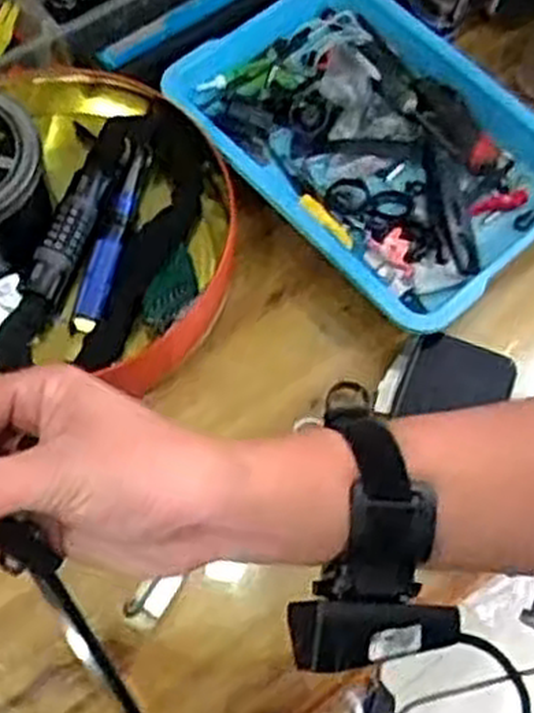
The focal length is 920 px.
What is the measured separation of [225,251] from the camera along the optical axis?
2.490ft

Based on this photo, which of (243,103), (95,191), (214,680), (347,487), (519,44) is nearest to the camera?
(347,487)

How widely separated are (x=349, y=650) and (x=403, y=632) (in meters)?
0.03

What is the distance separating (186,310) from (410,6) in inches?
14.24

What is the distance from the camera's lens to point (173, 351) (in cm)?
70.3

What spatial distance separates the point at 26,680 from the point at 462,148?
54.2 cm

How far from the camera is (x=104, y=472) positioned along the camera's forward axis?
0.34 metres

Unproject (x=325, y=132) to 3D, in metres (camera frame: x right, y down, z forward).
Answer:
(0.050, -0.194, 0.794)

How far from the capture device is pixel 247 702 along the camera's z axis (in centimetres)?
64.8

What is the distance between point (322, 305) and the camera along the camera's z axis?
75.7cm

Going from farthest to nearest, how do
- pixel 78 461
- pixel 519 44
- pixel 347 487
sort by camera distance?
1. pixel 519 44
2. pixel 347 487
3. pixel 78 461

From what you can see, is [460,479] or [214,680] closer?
[460,479]

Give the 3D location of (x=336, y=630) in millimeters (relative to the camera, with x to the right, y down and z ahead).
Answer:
(28, 112, 382)

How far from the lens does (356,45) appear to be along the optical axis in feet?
2.72

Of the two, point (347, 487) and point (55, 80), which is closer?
point (347, 487)

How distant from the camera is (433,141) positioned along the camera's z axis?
78.8 cm

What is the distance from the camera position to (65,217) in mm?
722

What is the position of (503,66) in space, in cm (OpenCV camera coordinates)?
(23.4, -28.8, 91.8)

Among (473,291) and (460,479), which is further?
(473,291)

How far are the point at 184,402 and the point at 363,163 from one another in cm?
26.5

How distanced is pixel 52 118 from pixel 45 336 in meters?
0.21

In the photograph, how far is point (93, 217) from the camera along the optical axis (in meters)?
0.73

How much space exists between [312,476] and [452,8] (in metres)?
0.61
